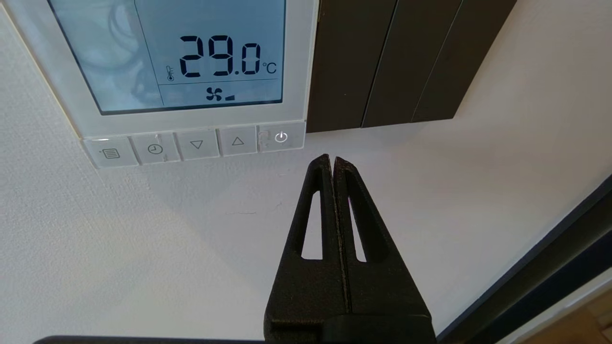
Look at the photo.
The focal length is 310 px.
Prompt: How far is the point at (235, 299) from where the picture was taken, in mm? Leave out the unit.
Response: 262

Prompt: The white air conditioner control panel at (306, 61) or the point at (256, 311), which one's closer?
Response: white air conditioner control panel at (306, 61)

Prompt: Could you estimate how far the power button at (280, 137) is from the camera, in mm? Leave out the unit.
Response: 140

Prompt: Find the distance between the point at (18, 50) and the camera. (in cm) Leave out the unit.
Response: 10.5

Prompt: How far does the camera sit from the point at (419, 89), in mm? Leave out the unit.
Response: 149

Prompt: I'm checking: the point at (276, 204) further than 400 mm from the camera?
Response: No

